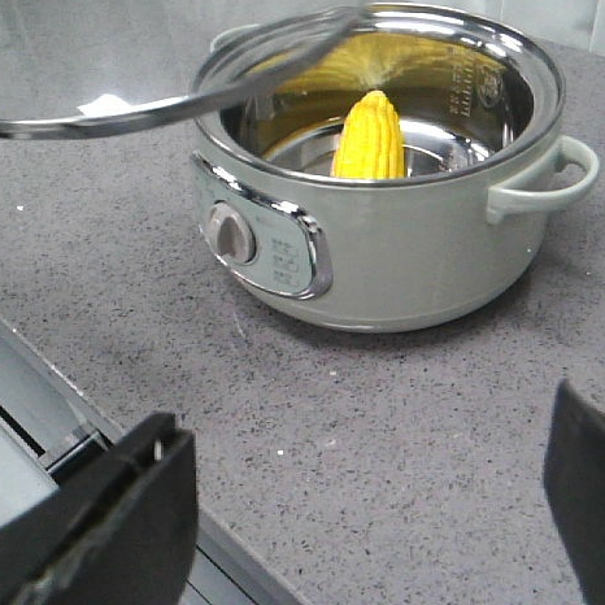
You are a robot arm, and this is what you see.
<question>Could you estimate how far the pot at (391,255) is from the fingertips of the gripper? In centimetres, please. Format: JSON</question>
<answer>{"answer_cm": 24.6}</answer>
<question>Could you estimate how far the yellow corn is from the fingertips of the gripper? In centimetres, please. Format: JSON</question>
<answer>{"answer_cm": 32.9}</answer>
